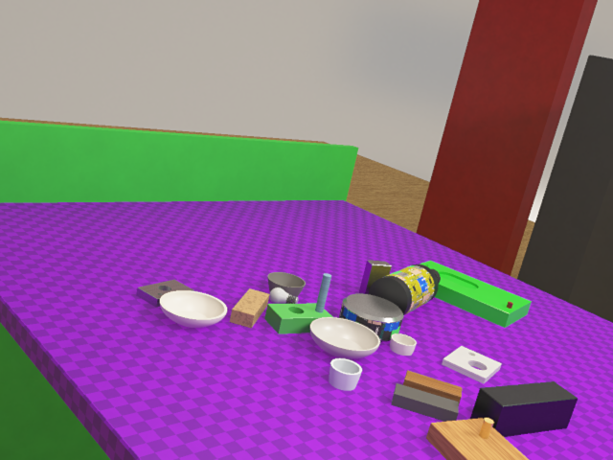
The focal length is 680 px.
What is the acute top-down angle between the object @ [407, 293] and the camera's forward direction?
Approximately 29°.
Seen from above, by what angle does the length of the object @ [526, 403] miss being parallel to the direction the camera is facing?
Approximately 59°.
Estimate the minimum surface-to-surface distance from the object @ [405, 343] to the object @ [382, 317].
Approximately 0.004 metres.
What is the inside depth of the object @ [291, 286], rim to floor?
Approximately 0.019 metres.
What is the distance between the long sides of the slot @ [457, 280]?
Approximately 0.040 metres.
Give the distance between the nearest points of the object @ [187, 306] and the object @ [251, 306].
Approximately 0.008 metres.
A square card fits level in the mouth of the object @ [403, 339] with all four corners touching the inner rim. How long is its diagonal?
Approximately 0.031 metres.
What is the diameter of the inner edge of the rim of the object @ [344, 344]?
Approximately 0.085 metres.
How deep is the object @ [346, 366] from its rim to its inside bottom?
Approximately 0.019 metres.
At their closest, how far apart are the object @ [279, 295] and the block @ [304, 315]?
Approximately 0.022 metres.
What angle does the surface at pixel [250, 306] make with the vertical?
Approximately 90°.
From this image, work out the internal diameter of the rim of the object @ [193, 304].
Approximately 0.077 metres.
